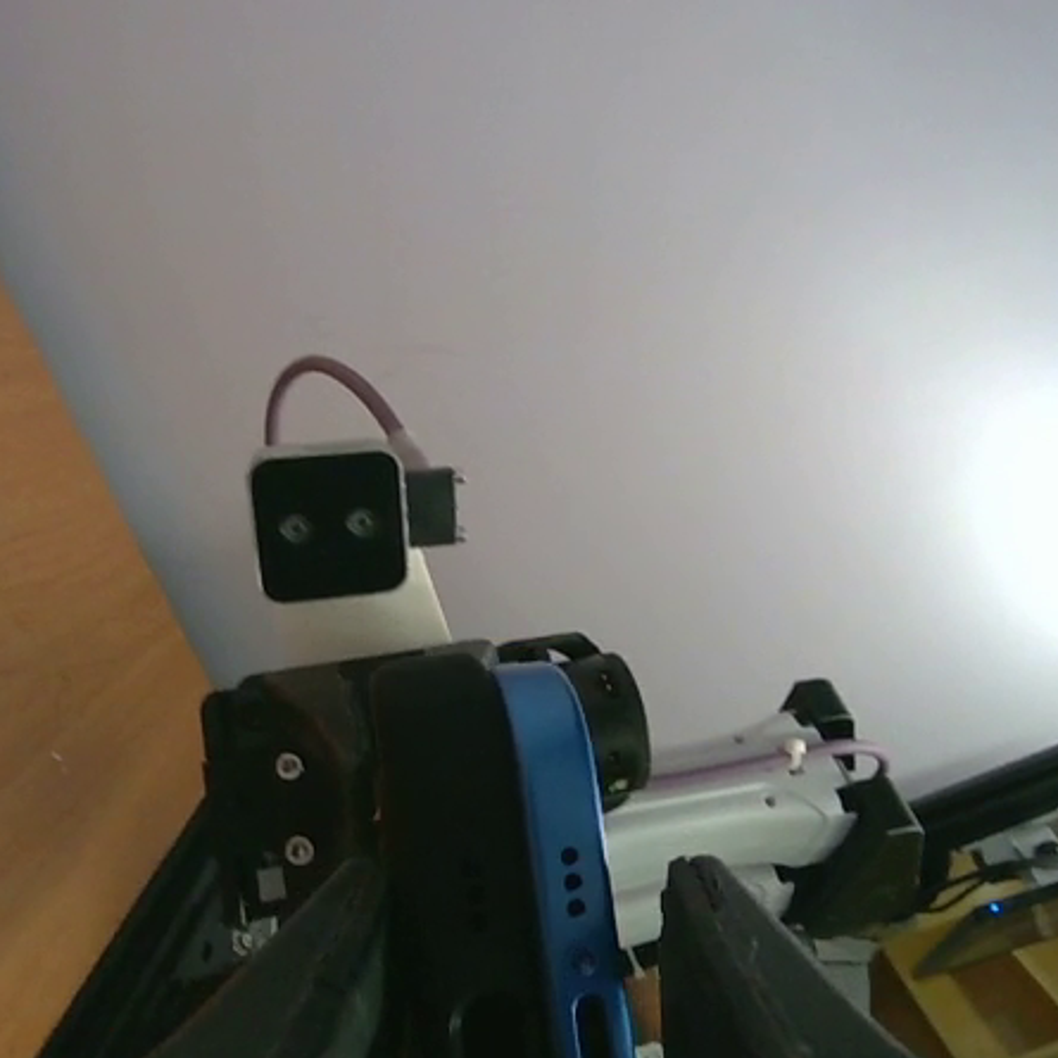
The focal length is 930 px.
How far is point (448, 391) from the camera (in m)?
0.73
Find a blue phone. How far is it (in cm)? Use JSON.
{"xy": [557, 761], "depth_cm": 8.9}
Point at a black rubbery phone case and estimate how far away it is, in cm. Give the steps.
Location: (467, 940)
Opposite edges: (393, 907), (532, 893)
Apparent size = √((532 - 393)² + (907 - 893)²) = 140 px
Actual size ≈ 1.3 cm
Depth = focal length × actual size / apparent size = 930 × 1.3 / 140 = 8.6 cm
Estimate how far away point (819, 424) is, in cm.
73.6
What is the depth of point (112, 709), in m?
0.58
